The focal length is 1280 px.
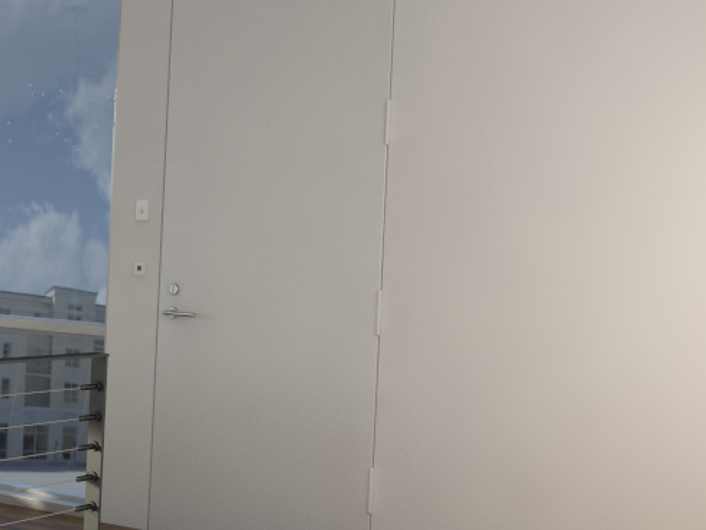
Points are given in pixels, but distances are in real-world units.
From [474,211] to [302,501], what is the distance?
3.62 feet

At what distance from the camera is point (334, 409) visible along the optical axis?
408 cm

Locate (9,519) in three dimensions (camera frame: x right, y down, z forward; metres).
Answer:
(-1.19, 0.89, 4.61)

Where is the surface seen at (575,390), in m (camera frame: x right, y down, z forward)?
(0.64, 0.36, 3.64)

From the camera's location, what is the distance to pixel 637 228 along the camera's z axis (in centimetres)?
355

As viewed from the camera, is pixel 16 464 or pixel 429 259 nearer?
pixel 429 259

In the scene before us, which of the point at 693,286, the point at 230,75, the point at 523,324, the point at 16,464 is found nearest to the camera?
the point at 693,286

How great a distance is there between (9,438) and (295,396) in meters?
1.40

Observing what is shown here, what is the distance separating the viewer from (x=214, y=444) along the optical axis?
4.33 m

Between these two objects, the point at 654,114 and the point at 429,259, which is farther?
the point at 429,259

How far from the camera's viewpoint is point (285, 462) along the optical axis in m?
4.18

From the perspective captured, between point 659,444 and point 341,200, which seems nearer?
point 659,444

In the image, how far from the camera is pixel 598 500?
11.8ft

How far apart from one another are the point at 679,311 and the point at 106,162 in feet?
7.30

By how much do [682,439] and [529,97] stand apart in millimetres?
1084

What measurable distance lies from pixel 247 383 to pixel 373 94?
3.41 feet

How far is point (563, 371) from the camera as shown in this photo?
3.67 metres

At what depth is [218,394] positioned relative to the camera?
433 centimetres

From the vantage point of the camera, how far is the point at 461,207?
385 centimetres

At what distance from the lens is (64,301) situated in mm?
4807

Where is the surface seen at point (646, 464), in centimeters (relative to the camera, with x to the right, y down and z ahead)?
(82, 56, 353)

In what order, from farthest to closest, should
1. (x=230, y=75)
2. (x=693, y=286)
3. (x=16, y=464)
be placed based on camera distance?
(x=16, y=464) > (x=230, y=75) > (x=693, y=286)

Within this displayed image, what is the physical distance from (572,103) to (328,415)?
1.26 meters
